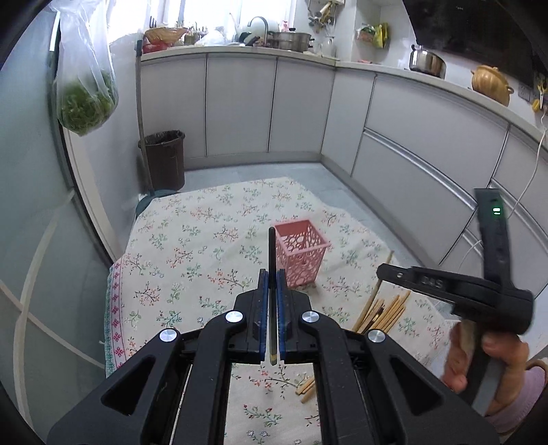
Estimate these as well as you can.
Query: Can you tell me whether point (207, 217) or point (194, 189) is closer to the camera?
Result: Point (207, 217) sits closer.
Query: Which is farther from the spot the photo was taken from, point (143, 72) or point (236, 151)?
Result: Point (236, 151) is further.
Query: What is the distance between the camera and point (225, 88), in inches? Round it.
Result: 39 inches, roughly.
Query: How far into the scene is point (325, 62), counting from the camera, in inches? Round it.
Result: Close to 40 inches.
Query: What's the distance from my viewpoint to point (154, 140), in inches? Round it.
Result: 39 inches or so.
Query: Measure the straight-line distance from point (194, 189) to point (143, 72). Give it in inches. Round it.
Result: They're about 30 inches apart.
